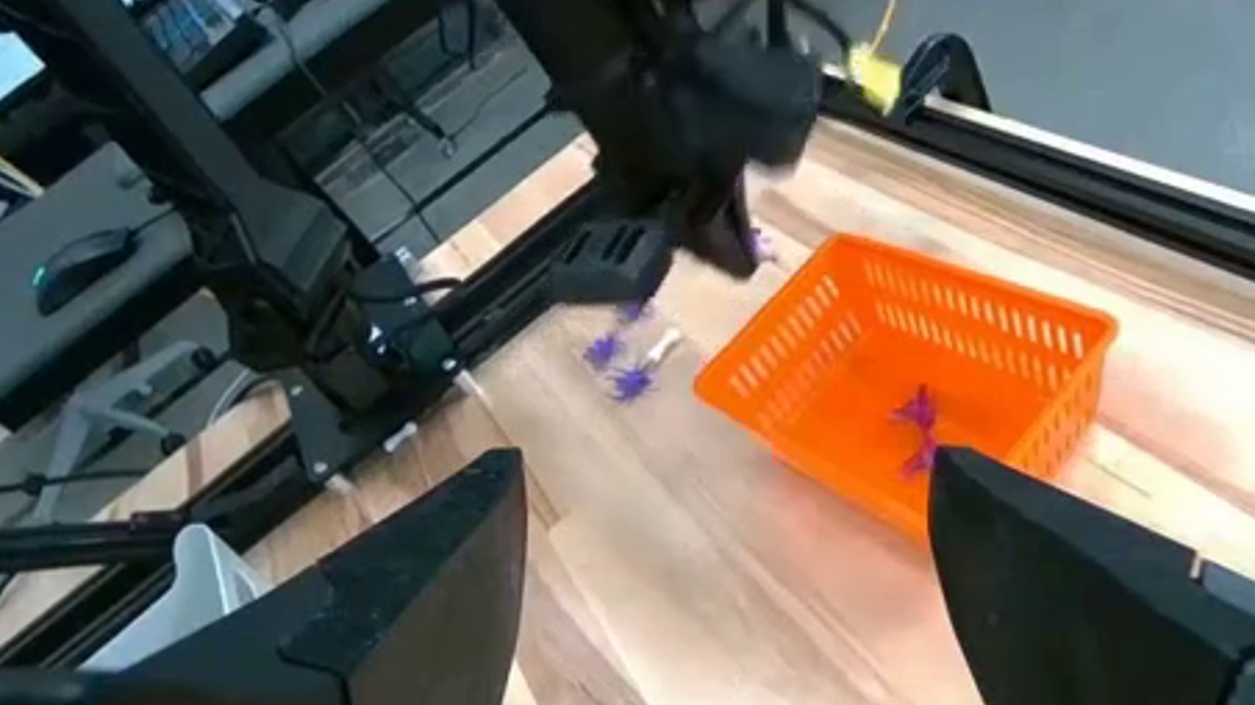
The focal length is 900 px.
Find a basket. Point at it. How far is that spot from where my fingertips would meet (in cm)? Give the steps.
Where the fingertips would meet: pixel (742, 482), depth ~ 10.9 cm
Basket: pixel (889, 320), depth ~ 45.4 cm
Ahead = object depth - fingertip depth = 45.4 - 10.9 = 34.5 cm
Right of the fingertips ~ 10.8 cm
Down from the fingertips ~ -2.3 cm
Distance = sqrt(ahead**2 + right**2 + down**2) = sqrt(34.5**2 + 10.8**2 + (-2.3)**2) = 36.2 cm
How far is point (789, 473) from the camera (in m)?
0.44
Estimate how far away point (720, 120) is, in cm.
39.3
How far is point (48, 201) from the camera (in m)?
1.25
